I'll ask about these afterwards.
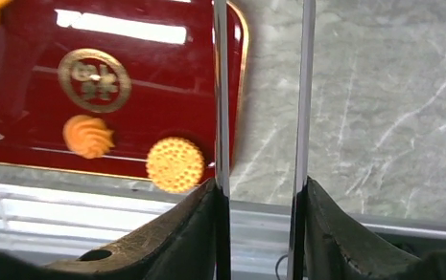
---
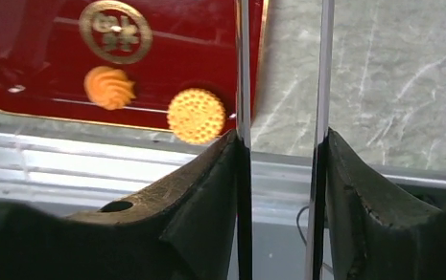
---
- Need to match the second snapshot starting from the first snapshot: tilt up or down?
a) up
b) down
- b) down
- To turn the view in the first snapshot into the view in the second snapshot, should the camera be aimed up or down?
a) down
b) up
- a) down
